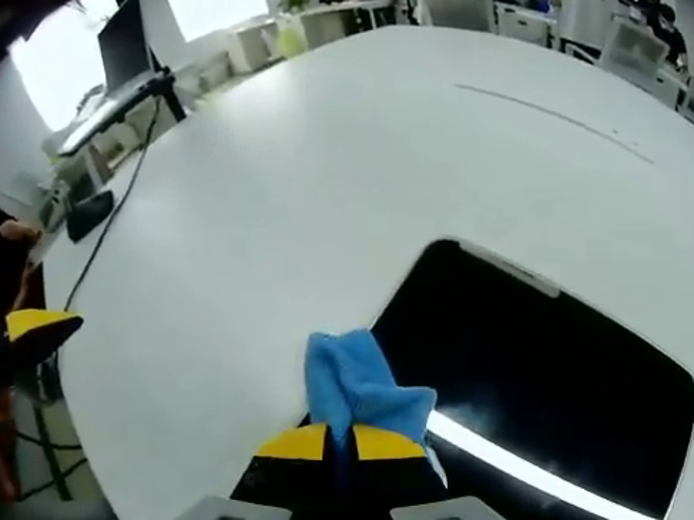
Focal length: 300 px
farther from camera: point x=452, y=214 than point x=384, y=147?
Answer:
no
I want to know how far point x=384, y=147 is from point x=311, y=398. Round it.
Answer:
23cm
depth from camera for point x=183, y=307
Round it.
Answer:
20cm
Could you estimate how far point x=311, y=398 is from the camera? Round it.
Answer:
12cm
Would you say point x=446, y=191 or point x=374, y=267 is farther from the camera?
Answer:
point x=446, y=191
